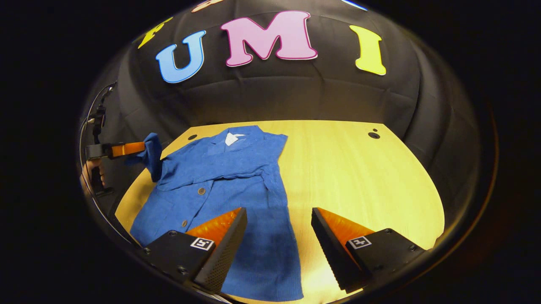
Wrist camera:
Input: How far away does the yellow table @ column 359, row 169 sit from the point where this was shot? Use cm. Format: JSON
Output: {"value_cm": 31.5}
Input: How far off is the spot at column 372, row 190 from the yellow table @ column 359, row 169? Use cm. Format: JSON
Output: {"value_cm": 8.3}
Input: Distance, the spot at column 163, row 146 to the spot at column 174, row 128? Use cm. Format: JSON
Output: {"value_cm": 19.4}
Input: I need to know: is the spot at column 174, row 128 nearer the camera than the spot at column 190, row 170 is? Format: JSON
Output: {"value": false}
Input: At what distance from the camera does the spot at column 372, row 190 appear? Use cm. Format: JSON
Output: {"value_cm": 25.1}
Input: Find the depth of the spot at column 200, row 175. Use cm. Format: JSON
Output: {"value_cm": 35.3}
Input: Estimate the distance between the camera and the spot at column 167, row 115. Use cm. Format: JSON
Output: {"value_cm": 65.7}
